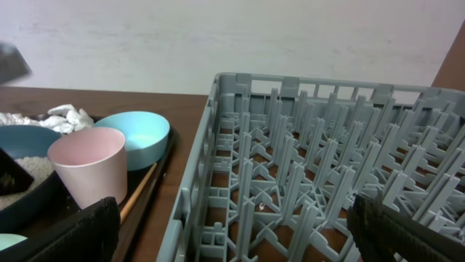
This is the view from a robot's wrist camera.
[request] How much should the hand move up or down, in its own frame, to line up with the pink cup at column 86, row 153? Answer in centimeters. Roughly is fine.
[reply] 7 centimeters down.
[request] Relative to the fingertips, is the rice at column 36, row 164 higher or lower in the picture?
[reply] Higher.
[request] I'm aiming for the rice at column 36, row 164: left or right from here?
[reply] Left.
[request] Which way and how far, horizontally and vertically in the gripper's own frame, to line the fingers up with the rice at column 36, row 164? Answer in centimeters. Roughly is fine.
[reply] 28 centimeters left, 11 centimeters down.
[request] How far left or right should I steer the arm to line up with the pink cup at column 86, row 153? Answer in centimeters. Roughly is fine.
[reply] 18 centimeters left.
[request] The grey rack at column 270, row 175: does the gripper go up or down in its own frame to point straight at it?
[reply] Down.
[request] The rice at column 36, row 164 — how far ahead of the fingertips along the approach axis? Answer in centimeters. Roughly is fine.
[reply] 21 centimeters.
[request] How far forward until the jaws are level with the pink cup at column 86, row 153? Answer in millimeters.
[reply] 176 millimeters.
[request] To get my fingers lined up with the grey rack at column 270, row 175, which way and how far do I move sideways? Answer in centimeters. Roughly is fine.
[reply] 6 centimeters right.
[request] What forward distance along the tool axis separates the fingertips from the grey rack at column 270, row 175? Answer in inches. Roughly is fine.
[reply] 8 inches.
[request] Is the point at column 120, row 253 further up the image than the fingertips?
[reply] No.
